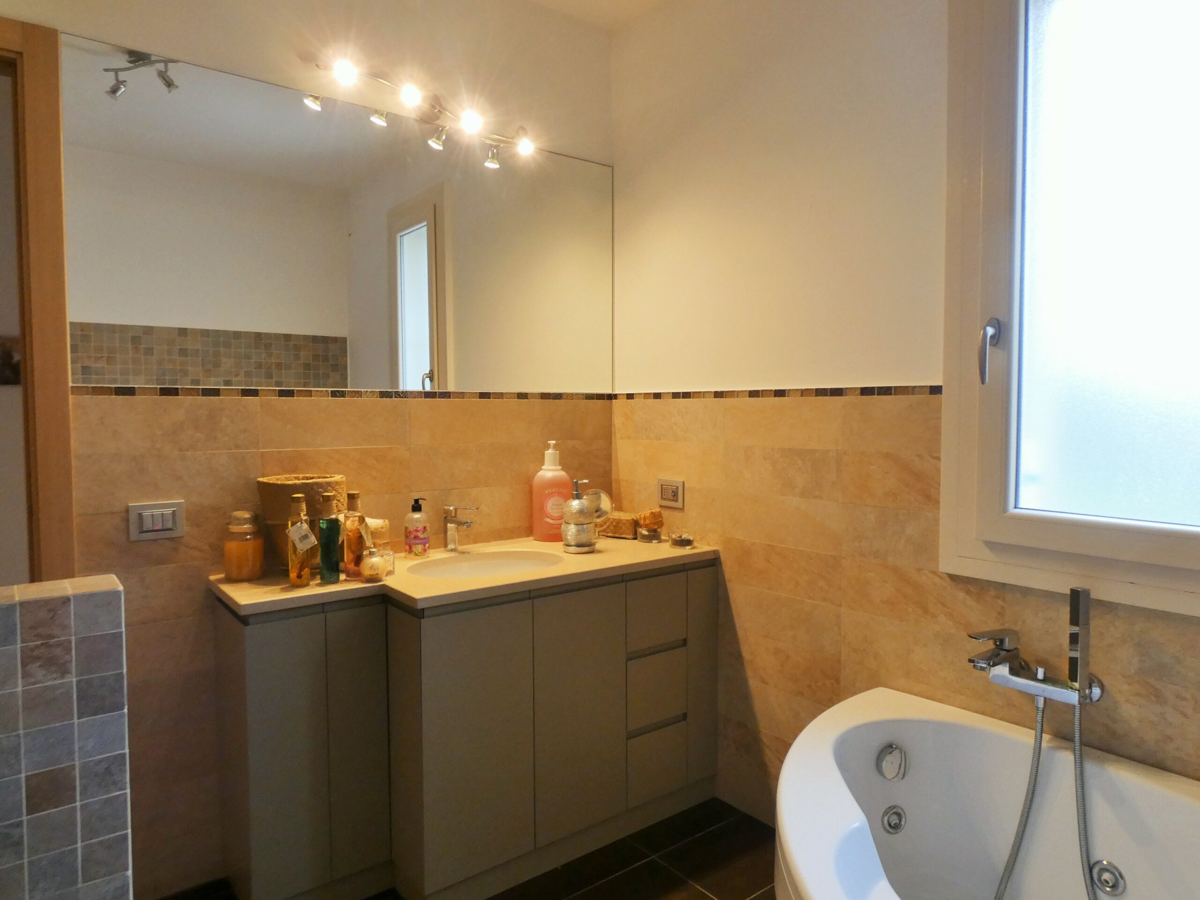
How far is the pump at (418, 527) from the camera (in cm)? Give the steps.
Edges: (415, 497), (417, 557)
Actual size: about 19.2 cm
Apparent size = sqrt((417 - 415)^2 + (557 - 497)^2) = 60 px
Focal length: about 690 px
Depth = focal length * actual size / apparent size = 690 * 19.2 / 60 = 220.8 cm
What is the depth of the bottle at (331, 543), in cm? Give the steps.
Edges: (330, 492), (329, 583)
Actual size: about 25.3 cm
Apparent size = sqrt((330 - 329)^2 + (583 - 492)^2) = 91 px
Depth = focal length * actual size / apparent size = 690 * 25.3 / 91 = 191.8 cm
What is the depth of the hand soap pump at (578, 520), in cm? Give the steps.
Edges: (578, 479), (578, 553)
Actual size: about 24.4 cm
Apparent size = 553 - 479 = 74 px
Depth = focal length * actual size / apparent size = 690 * 24.4 / 74 = 227.5 cm
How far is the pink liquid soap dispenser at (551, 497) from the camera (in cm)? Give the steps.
Edges: (551, 440), (551, 541)
Actual size: about 36.4 cm
Apparent size = 541 - 440 = 101 px
Depth = focal length * actual size / apparent size = 690 * 36.4 / 101 = 248.7 cm
